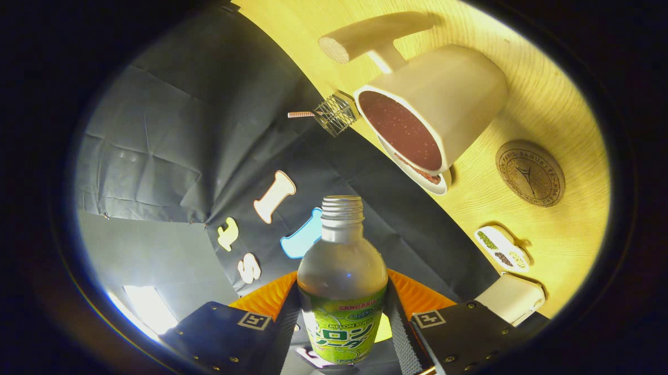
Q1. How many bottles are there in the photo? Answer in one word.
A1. One

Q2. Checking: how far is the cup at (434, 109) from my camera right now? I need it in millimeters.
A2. 73

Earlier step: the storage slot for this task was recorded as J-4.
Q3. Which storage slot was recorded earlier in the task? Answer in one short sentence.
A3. The recorded storage slot was J-4.

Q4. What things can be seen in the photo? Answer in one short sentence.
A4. There is a bottle with a green label between gripper fingers, a large pale mug-like container with a reddish-brown inside, a round brown disc, a small metal lattice object and some colourful letter-like shapes.

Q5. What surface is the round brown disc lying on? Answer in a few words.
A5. A light wooden surface

